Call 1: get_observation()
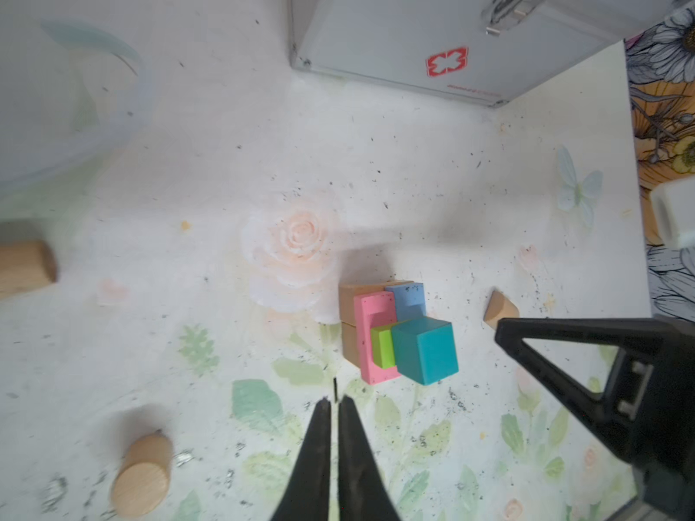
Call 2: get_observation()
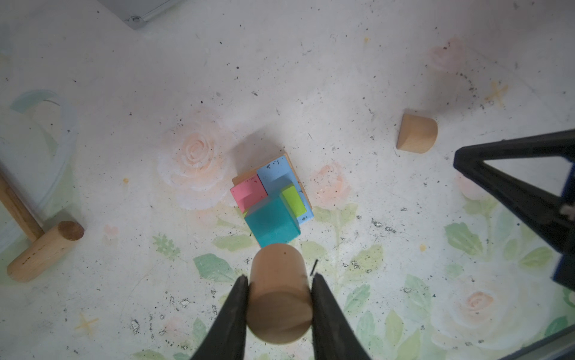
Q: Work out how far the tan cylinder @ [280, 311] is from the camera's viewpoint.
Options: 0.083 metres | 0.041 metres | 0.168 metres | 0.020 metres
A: 0.083 metres
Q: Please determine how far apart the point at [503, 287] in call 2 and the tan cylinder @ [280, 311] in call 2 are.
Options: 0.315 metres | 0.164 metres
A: 0.315 metres
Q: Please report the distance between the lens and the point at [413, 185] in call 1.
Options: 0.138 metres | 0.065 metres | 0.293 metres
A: 0.293 metres
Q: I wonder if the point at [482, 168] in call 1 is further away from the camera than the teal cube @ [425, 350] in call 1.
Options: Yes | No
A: Yes
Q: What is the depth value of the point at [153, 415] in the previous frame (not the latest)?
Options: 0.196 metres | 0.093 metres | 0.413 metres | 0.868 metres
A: 0.196 metres
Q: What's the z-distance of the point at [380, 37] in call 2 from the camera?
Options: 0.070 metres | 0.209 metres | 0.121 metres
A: 0.209 metres
